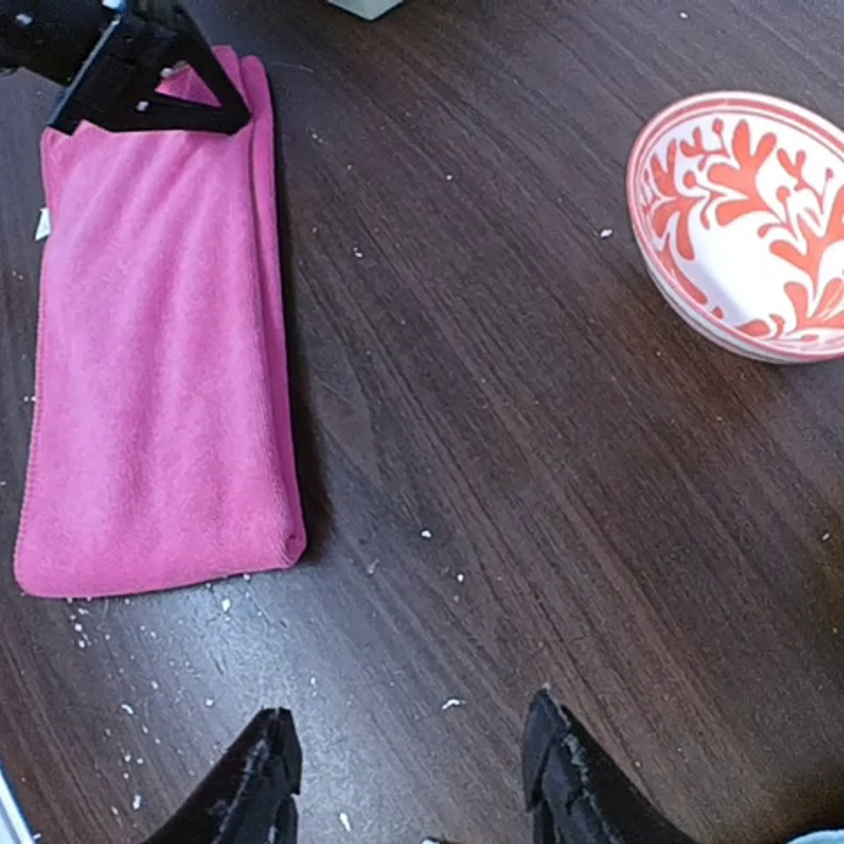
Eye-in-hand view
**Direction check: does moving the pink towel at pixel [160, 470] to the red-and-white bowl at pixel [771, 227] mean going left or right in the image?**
right

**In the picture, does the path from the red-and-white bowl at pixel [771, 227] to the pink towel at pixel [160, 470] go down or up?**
down

